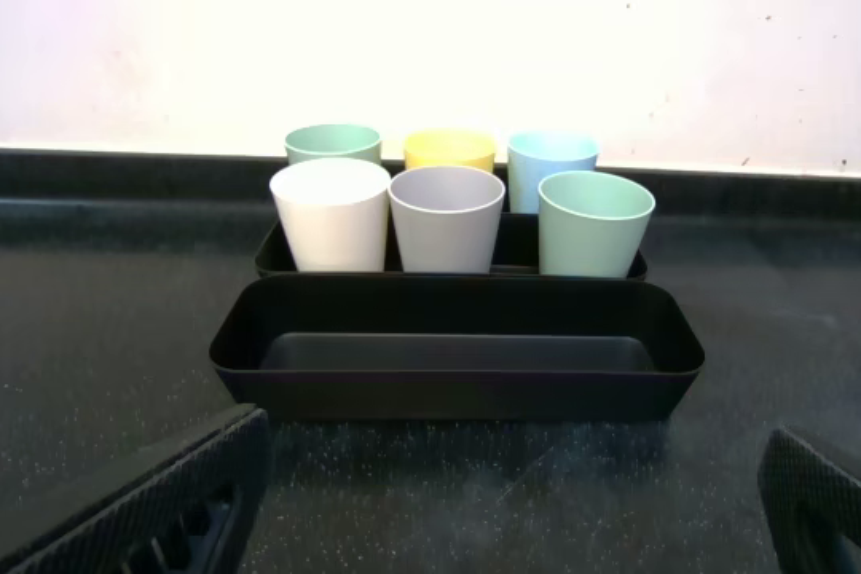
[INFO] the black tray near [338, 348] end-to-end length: 26.3 centimetres
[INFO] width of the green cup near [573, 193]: 6.7 centimetres
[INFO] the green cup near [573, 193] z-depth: 36.8 centimetres
